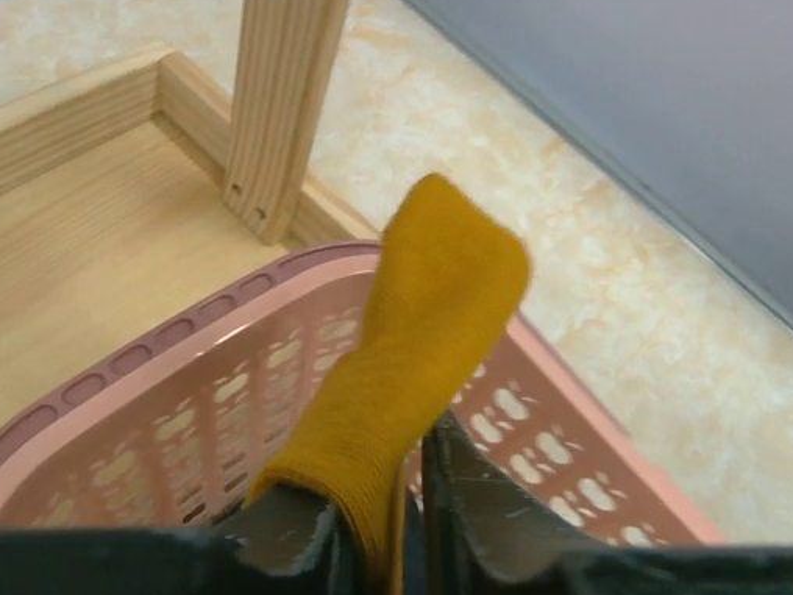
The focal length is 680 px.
Prompt: Along the horizontal axis, does the gripper sit right of the mustard yellow sock at x=453, y=266? Answer yes or no.
Response: no

Prompt: Compared with the mustard yellow sock at x=453, y=266, is the pink basket at x=136, y=448 on the right or the left in the picture?
Response: left

Prompt: Suppose the mustard yellow sock at x=453, y=266 doesn't move. Would the pink basket at x=136, y=448 have to travel farther from the camera or closer to the camera to reach it?
Response: closer

Prompt: If someone slid the mustard yellow sock at x=453, y=266 over to the pink basket at x=136, y=448, would it travel up or down in the frame?
Response: down

